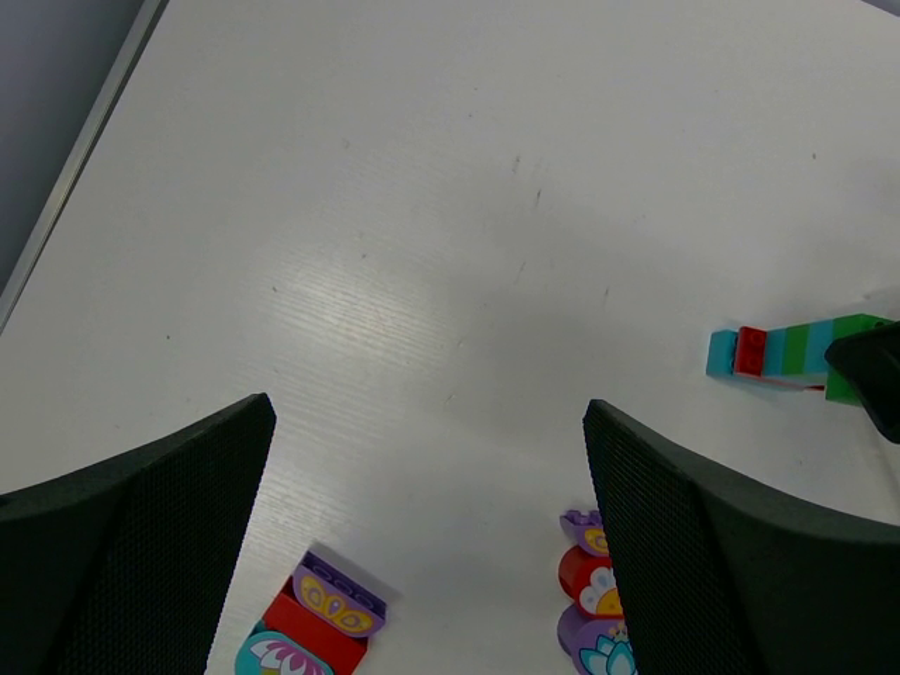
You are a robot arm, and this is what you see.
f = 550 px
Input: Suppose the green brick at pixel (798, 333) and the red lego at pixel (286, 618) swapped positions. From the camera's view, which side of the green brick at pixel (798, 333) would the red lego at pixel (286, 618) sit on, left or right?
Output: Right.
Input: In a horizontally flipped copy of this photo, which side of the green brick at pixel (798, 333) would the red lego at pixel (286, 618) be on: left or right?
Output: Right.
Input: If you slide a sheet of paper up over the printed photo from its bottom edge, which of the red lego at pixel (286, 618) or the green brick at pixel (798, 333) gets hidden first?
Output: The red lego.
